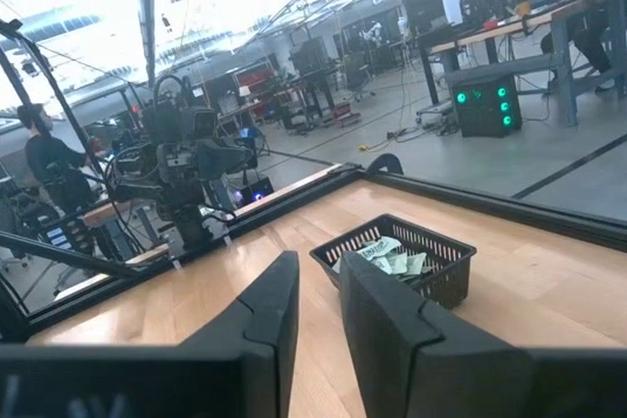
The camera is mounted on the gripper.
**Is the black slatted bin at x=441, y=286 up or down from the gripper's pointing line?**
It's down in the gripper's frame.

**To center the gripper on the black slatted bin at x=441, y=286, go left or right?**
Right.

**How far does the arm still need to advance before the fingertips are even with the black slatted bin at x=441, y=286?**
19.9 cm from the fingertips.

